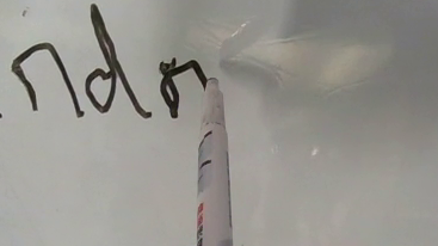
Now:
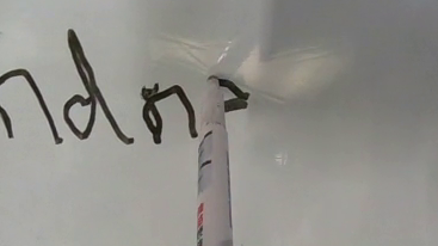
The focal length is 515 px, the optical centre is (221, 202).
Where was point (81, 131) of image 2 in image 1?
[102, 105]
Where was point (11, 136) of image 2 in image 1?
[35, 109]
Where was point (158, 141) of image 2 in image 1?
[174, 115]
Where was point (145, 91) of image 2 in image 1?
[162, 65]
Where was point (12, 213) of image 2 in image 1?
[33, 186]
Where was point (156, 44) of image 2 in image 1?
[175, 18]
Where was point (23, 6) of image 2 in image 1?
out of view
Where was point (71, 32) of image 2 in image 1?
[93, 7]
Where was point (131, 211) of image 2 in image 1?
[147, 186]
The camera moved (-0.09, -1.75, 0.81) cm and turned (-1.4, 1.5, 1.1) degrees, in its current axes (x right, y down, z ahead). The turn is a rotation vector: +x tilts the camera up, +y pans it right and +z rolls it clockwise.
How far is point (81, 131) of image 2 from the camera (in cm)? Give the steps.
In image 1: (102, 105)
Lens distortion: small
Corrected for the turn = (102, 105) rotated by (1.4, -1.5, -1.1) degrees = (85, 94)
Disparity in y = 94 - 131 = -37 px
Pixels from centre = 94 - 202 = -108 px
Depth = (focal length * move down - pixels from centre * move ahead) / disparity = (515 * (-1.75) - (-108) * 0.81) / (-37) = (-901.25 - (-87.48)) / (-37) = -813.77 / (-37) = 22.0 cm
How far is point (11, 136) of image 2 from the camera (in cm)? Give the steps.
In image 1: (35, 109)
Lens distortion: small
Corrected for the turn = (35, 109) rotated by (1.4, -1.5, -1.1) degrees = (17, 99)
Disparity in y = 99 - 136 = -37 px
Pixels from centre = 99 - 202 = -103 px
Depth = (focal length * move down - pixels from centre * move ahead) / disparity = (515 * (-1.75) - (-103) * 0.81) / (-37) = (-901.25 - (-83.43)) / (-37) = -817.82 / (-37) = 22.1 cm
